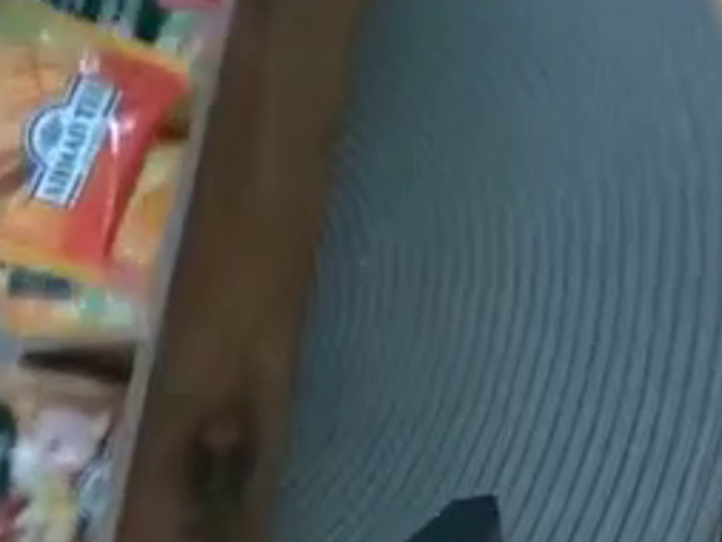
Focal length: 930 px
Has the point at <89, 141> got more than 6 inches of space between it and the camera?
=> yes
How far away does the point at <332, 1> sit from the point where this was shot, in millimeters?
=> around 318 millimeters
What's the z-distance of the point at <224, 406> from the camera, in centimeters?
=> around 25.8 centimeters
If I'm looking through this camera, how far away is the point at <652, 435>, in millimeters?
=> around 194 millimeters
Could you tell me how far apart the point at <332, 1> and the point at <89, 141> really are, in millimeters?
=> around 114 millimeters
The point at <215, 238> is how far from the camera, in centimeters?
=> around 26.8 centimeters
